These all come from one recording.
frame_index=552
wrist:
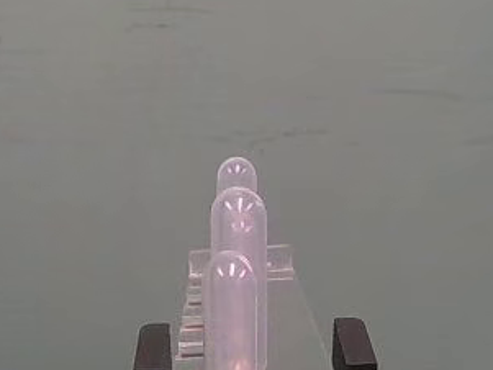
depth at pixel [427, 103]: 69.2 centimetres
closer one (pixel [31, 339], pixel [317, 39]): pixel [317, 39]
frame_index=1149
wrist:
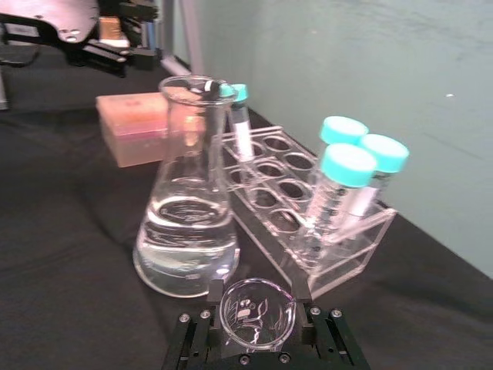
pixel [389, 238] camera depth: 32.3 centimetres
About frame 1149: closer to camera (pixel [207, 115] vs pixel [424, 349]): pixel [207, 115]
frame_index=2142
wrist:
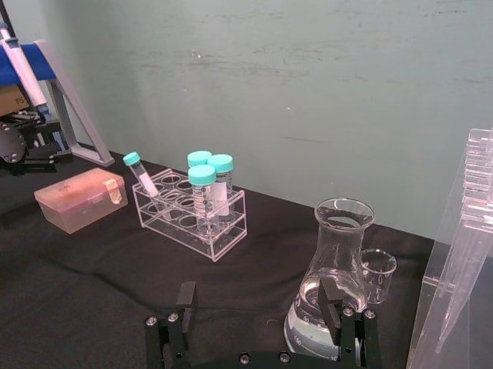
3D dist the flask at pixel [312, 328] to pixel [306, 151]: 69.0 centimetres
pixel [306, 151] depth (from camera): 88.3 centimetres
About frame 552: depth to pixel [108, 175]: 71.7 centimetres
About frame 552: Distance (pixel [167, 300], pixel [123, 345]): 8.2 centimetres
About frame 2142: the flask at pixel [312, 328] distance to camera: 23.8 centimetres
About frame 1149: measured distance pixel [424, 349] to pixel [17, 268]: 31.3 centimetres
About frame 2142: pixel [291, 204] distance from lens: 52.3 centimetres
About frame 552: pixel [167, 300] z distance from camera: 76.5 centimetres
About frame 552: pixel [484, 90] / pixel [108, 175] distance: 41.8 centimetres
